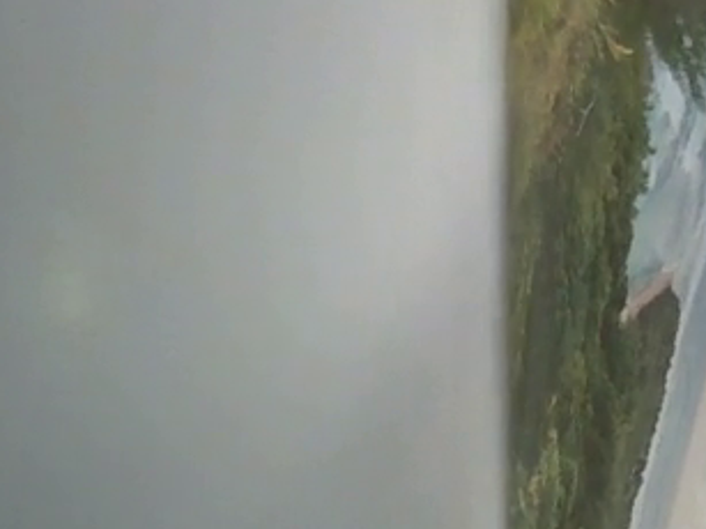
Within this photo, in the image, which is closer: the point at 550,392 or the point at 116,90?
the point at 116,90

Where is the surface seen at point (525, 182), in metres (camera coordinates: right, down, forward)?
(0.035, -0.017, 0.183)

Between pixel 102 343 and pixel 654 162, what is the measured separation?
134mm

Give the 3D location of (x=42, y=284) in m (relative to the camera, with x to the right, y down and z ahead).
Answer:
(-0.042, 0.003, 0.130)

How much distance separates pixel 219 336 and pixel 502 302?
0.06 metres

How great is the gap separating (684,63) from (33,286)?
0.520 ft

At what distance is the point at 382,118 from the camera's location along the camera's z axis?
0.16 m

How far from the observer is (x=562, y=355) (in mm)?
186

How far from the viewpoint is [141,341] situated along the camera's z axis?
5.30 inches

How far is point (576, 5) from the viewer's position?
19.1 centimetres

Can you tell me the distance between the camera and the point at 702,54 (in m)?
0.22

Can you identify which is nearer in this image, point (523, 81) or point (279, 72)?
point (279, 72)

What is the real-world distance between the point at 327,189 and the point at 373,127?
0.052ft

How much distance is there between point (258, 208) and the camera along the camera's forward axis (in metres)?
0.15

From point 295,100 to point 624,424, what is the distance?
10.4 cm

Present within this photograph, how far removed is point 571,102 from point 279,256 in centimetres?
8.0

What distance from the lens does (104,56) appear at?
0.452ft

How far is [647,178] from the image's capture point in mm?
204

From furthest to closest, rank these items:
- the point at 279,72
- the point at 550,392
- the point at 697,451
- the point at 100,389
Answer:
the point at 697,451 → the point at 550,392 → the point at 279,72 → the point at 100,389

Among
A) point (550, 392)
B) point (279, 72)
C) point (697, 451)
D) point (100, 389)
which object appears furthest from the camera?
point (697, 451)

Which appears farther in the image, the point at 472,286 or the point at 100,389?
the point at 472,286

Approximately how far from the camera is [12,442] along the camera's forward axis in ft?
0.41

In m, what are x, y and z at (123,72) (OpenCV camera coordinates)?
(-0.033, -0.028, 0.139)
